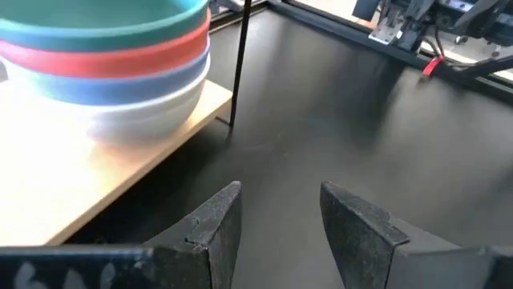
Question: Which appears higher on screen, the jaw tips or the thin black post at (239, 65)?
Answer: The thin black post at (239, 65) is higher in the camera image.

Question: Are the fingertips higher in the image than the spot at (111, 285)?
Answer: Yes.

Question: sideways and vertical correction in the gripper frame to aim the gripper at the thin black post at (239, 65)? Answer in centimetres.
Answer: Shift 3.3 centimetres left and 4.2 centimetres up.

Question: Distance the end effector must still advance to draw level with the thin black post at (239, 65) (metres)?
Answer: That'd be 0.214 metres.

